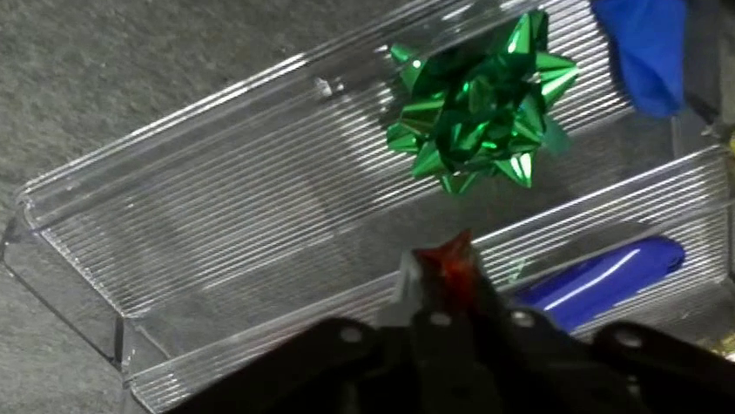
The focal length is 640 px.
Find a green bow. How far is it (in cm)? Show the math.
Location: (477, 111)
Edge pixels: (399, 110), (563, 95)
Apparent size = sqrt((563 - 399)**2 + (110 - 95)**2) = 165 px
True size ~ 5.8 cm
Distance = focal length * true size / apparent size = 640 * 5.8 / 165 = 22.5 cm
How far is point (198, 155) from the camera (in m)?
0.245
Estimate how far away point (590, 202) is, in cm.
23.9
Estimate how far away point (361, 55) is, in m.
0.227
